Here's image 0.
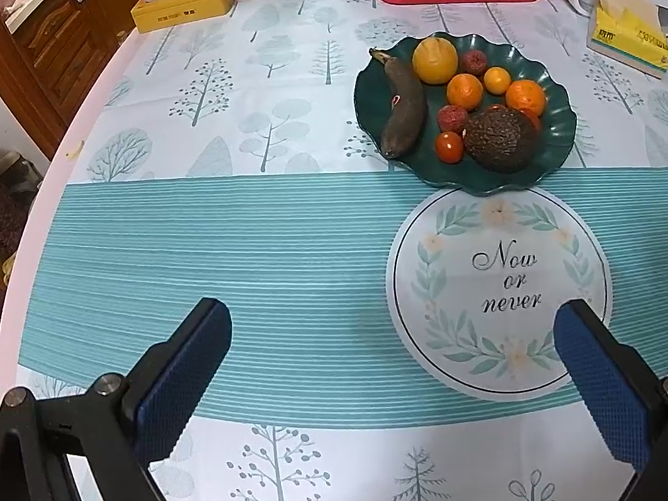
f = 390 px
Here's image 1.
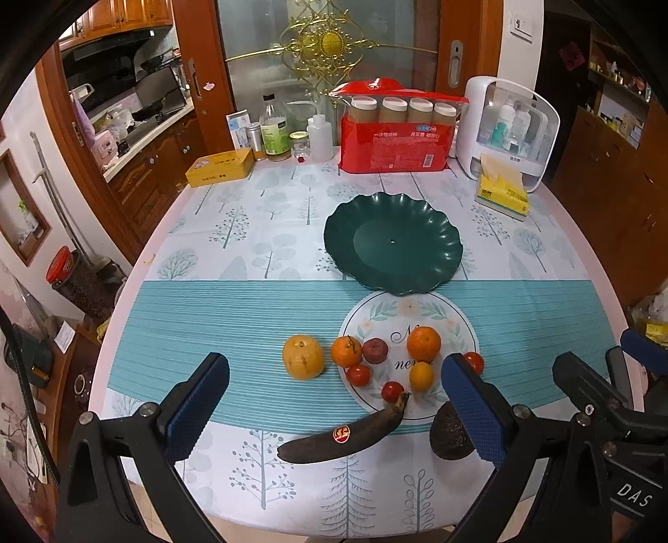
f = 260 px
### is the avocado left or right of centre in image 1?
right

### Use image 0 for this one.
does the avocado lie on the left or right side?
right

